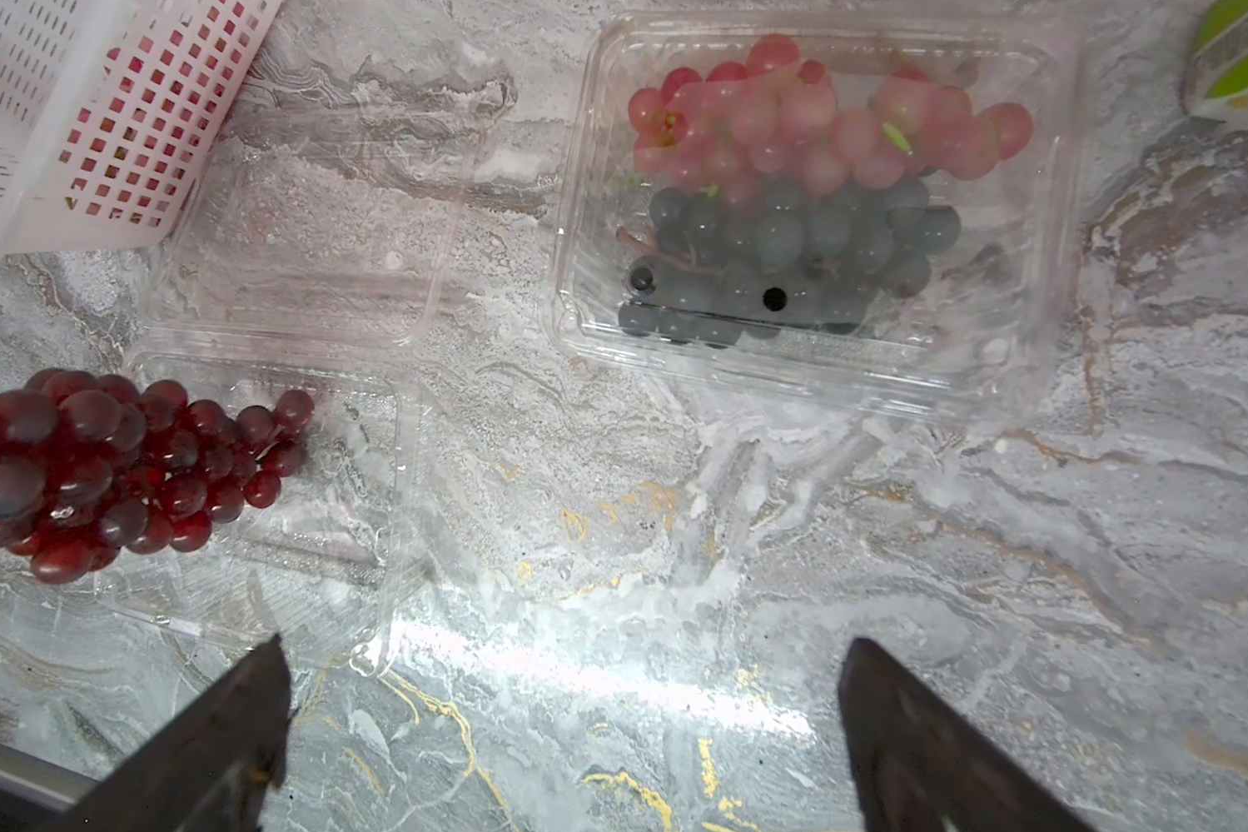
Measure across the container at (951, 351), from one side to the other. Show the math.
Real span ≈ 16.7 cm
Edges: (805, 395), (829, 14)
Span in the image = √((829 − 805)² + (395 − 14)²) = 382 px
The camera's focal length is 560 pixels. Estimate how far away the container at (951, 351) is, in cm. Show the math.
Distance = focal length × real span / span in the image = 560 × 16.7 / 382 = 24.5 cm
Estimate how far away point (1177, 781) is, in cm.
21.0
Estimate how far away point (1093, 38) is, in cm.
23.4
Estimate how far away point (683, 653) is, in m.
0.260
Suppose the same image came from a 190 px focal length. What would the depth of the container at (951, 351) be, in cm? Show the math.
Distance = focal length × real span / span in the image = 190 × 16.7 / 382 = 8.3 cm
